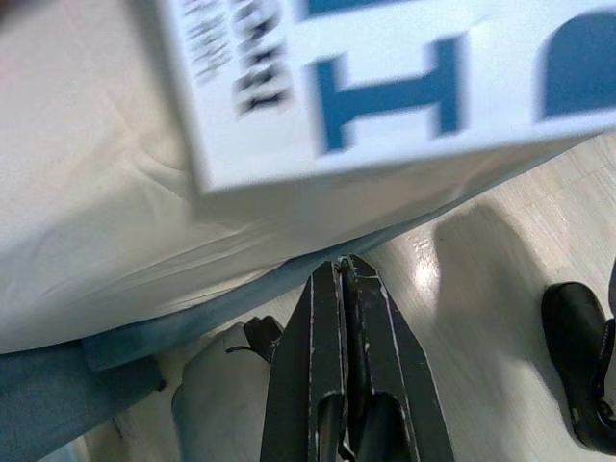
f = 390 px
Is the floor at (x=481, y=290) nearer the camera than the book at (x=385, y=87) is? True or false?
false
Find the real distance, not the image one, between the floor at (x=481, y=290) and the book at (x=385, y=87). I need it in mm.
491 mm
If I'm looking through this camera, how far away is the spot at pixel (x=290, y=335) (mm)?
77 mm
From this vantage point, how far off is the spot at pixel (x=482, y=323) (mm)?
535 mm
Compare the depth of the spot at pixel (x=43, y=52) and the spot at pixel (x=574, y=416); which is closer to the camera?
the spot at pixel (x=43, y=52)
